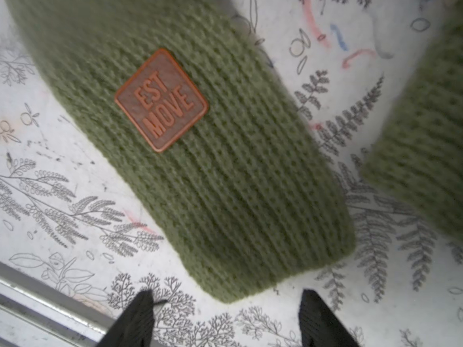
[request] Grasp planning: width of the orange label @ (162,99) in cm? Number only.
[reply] 3.1
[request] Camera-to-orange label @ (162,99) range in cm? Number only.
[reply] 11.4
